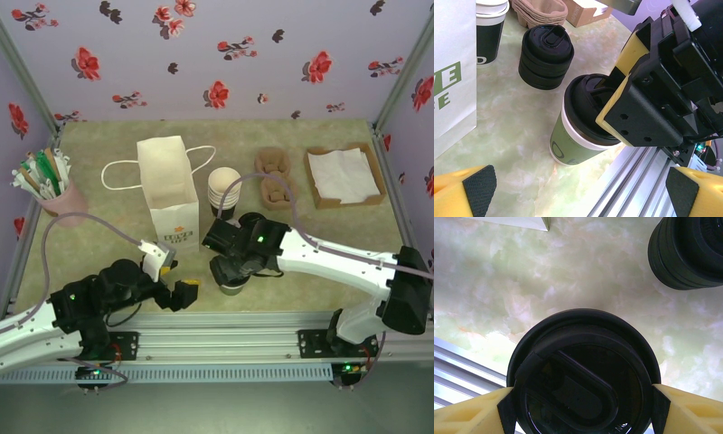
What's the camera depth reading for the cup @ x=574, y=135?
[A] 18.6 centimeters
[B] 28.8 centimeters
A
What is the depth value of the table @ x=524, y=135?
[A] 16.5 centimeters
[B] 27.4 centimeters
B
How much distance separates the camera from pixel x=676, y=155?
[A] 37.1 centimeters
[B] 162.7 centimeters
[C] 60.7 centimeters
[D] 99.4 centimeters
A
Depth reading at pixel x=482, y=50?
[A] 58.4 centimeters
[B] 27.5 centimeters
[C] 6.1 centimeters
[D] 12.9 centimeters
B
Pixel x=634, y=46 closer than 11 centimeters to the lens?
[A] Yes
[B] No
B
